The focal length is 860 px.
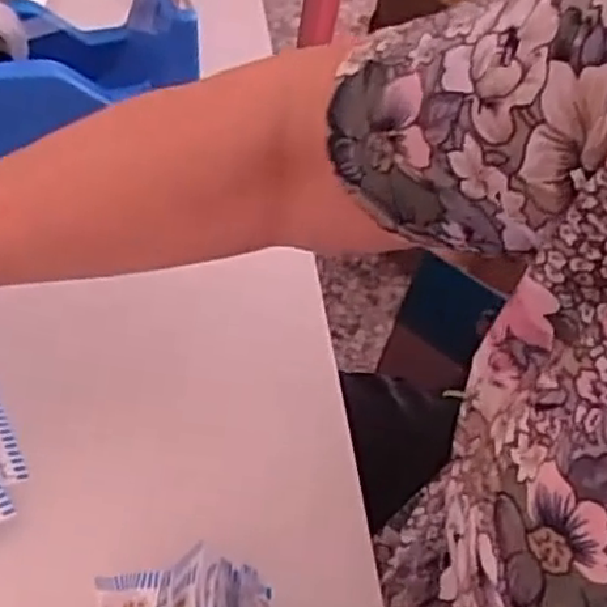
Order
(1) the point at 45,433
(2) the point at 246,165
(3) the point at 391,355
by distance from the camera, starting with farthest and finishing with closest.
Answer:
(3) the point at 391,355, (1) the point at 45,433, (2) the point at 246,165

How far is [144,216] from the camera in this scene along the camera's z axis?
1.196ft

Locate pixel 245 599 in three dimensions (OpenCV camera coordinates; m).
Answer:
(-0.023, 0.120, 0.341)

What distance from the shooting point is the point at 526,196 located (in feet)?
0.95

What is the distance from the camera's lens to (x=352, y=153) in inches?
12.59

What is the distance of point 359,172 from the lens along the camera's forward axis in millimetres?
323

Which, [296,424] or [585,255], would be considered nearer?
[585,255]

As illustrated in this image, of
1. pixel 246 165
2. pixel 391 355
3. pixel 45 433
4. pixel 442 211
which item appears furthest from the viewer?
pixel 391 355

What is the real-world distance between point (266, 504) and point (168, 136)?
0.22 m

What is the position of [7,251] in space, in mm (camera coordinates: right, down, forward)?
(-126, -22, 358)

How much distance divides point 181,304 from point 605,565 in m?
0.27

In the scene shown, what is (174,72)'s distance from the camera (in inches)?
18.65

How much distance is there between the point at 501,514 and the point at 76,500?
0.782 ft

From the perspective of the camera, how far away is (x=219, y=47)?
76.4 cm

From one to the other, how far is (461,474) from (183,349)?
0.18m

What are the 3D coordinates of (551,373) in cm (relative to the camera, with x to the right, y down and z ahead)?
(7.8, 2.3, 28.1)

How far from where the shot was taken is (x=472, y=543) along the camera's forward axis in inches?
12.27

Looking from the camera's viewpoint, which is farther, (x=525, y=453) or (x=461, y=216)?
(x=461, y=216)

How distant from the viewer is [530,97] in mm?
275

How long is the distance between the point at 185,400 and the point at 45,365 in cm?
7.8

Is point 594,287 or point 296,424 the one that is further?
point 296,424

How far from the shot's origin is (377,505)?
1.533 ft

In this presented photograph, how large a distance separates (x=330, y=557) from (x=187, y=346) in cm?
13.9
